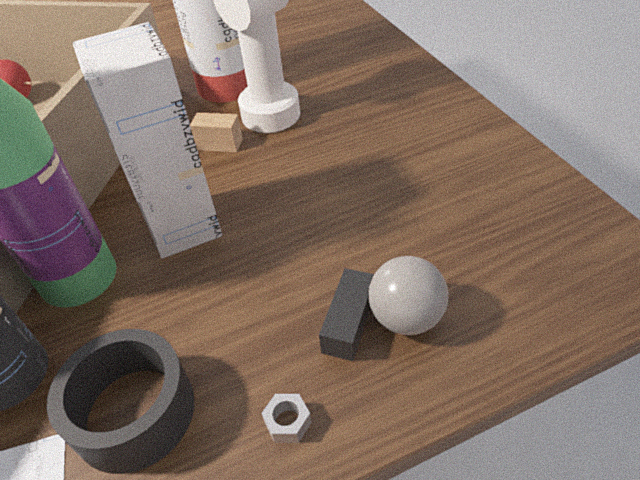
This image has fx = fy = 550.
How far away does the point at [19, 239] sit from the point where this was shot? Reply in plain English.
About 45.7 cm.
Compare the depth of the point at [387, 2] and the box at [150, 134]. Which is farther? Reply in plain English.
The point at [387, 2] is further.
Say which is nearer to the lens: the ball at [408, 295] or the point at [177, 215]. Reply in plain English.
The ball at [408, 295], I think.
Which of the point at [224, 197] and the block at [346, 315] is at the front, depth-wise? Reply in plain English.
The block at [346, 315] is in front.
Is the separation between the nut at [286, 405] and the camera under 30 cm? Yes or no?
No.
